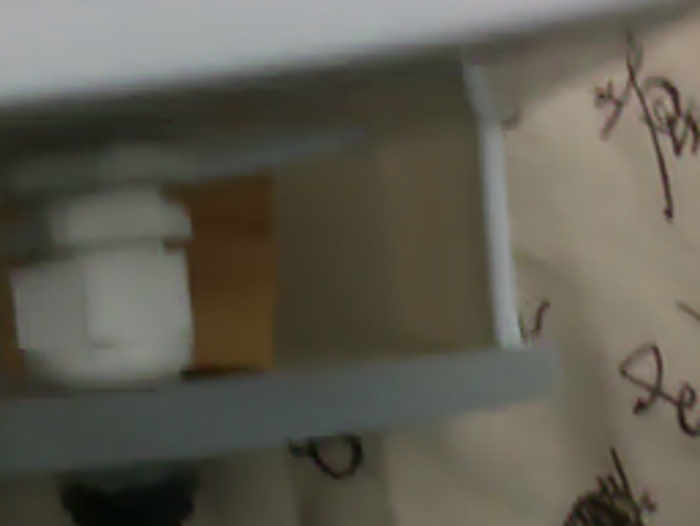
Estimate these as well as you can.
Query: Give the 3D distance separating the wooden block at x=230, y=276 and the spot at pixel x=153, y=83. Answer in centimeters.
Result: 13.0 cm
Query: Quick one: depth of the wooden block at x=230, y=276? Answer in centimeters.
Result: 26.8 cm
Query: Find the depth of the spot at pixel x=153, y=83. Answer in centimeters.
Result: 14.0 cm
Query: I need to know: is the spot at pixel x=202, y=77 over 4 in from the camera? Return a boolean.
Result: True
